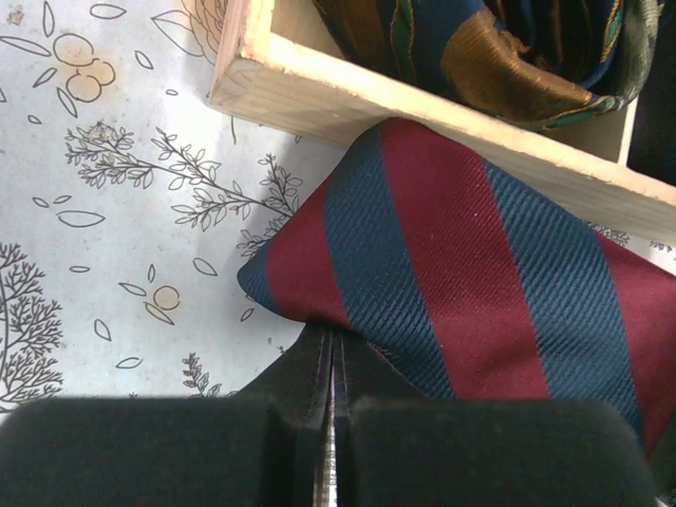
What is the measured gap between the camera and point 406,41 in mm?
107

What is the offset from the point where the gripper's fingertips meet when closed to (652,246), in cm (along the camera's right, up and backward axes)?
(15.1, 2.4, -6.4)

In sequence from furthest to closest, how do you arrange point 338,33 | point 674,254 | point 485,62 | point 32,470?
point 674,254 → point 338,33 → point 485,62 → point 32,470

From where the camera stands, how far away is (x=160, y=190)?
5.22 inches

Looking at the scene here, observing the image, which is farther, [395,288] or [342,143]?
[342,143]

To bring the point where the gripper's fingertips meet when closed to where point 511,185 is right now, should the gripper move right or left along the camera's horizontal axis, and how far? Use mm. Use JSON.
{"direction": "right", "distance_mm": 42}

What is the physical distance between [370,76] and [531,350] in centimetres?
7.5

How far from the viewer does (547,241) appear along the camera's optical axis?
0.108 m

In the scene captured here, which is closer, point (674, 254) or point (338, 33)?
point (338, 33)

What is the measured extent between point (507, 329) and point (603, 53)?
0.068 meters

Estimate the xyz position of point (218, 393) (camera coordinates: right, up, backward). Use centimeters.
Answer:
(-3.7, -4.4, -14.1)

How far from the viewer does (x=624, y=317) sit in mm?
110

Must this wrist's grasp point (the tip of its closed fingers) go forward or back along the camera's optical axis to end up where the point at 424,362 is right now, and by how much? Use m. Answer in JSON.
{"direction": "back", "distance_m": 0.038}

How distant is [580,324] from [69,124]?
0.142 metres

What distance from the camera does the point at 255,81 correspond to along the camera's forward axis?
10.3 cm

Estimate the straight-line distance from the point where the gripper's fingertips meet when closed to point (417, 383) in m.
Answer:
0.043

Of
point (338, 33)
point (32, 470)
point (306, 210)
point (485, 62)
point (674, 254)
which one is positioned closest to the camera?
point (32, 470)

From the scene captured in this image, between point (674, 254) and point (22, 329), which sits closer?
point (22, 329)

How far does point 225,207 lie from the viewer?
0.457 ft

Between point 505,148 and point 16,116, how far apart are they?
12.8cm

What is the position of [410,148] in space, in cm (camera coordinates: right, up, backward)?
(1.7, 2.5, -10.9)

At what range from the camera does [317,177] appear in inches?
5.90

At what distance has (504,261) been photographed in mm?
108

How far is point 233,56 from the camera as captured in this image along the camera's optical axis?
0.094 meters

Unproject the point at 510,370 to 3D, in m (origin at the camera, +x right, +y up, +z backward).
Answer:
(0.043, -0.029, -0.111)

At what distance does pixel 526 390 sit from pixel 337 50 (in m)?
0.115

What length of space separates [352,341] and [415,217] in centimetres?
3.4
